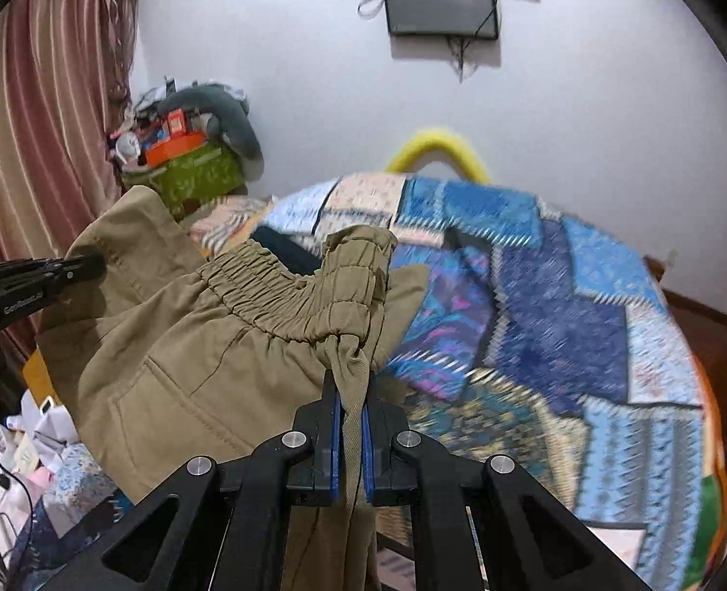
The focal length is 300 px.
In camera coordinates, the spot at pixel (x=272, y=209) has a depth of 563 mm.
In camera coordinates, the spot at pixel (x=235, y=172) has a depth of 1363 mm.
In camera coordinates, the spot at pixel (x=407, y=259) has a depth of 440 mm.
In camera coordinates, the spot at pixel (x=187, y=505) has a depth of 46 mm.
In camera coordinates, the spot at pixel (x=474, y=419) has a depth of 208 mm.
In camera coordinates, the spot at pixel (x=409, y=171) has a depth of 1210 mm.
